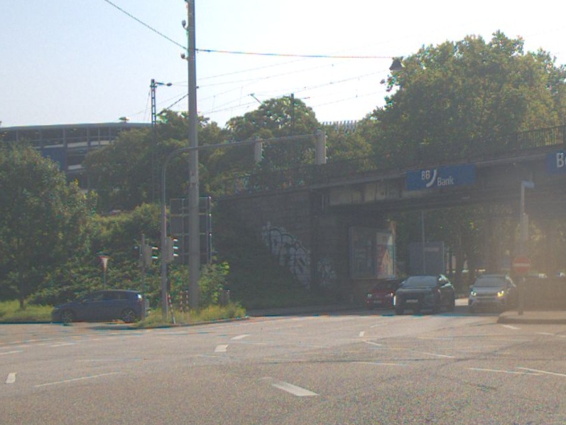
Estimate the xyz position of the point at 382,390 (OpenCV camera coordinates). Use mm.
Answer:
(1112, 1906, 12793)

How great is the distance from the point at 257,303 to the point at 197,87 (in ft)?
49.6

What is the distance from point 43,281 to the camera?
240ft

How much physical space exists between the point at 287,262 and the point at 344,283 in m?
4.30

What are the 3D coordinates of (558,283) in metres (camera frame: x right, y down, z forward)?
(10.64, 2.61, 43.55)

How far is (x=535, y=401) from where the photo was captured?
11.2 meters

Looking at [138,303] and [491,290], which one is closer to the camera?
[491,290]

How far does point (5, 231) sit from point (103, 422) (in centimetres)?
5360

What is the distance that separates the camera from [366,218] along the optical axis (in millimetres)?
71516

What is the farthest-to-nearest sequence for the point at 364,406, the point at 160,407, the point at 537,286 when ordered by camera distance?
1. the point at 537,286
2. the point at 160,407
3. the point at 364,406

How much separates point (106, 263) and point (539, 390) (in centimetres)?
4577

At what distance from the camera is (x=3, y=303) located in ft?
235

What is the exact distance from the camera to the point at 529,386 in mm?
12827

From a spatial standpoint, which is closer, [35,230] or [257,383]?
[257,383]

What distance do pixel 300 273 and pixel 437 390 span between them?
52.1 meters

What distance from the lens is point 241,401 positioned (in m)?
12.5

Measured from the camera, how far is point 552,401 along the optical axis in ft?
36.8

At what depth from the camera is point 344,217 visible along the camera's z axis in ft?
208

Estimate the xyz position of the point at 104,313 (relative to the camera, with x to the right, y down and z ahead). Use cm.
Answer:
(-782, 427, 5178)

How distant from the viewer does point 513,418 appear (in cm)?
1019

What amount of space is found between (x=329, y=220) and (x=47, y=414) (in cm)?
5120

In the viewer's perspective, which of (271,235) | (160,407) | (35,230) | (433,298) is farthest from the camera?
(271,235)
